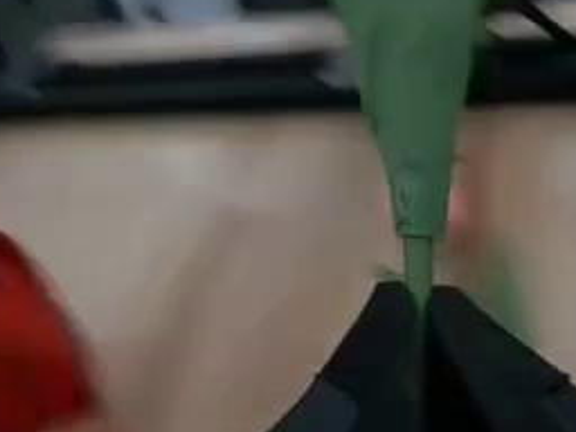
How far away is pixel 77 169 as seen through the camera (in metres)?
0.517

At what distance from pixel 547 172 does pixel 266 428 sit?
0.216 m

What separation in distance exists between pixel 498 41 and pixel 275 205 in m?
0.206

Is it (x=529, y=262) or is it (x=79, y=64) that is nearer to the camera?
(x=529, y=262)

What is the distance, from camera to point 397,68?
0.346 ft

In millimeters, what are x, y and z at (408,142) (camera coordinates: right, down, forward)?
(18, -11, 106)

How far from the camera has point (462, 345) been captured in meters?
0.083

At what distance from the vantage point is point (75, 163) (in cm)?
52.8

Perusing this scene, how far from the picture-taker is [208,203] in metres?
0.447

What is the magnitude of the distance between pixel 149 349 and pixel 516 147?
24.0 cm

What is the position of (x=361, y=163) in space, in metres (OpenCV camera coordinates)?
(0.046, -0.033, 0.451)

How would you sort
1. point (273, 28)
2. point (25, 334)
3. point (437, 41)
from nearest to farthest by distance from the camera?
point (437, 41) < point (25, 334) < point (273, 28)

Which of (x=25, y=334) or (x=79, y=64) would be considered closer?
(x=25, y=334)

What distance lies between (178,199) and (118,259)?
0.195 ft

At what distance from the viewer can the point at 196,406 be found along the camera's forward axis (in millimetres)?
318

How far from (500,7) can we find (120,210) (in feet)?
0.979

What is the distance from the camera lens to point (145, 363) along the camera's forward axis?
1.141 ft

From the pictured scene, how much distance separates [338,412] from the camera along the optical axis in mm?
68

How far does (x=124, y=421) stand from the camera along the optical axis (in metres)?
0.321

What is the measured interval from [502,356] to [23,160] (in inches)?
20.23

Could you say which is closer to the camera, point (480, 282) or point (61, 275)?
point (480, 282)

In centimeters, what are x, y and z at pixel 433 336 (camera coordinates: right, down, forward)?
(1.8, 1.4, 8.7)

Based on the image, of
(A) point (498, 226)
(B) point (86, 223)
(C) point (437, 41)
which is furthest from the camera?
(B) point (86, 223)
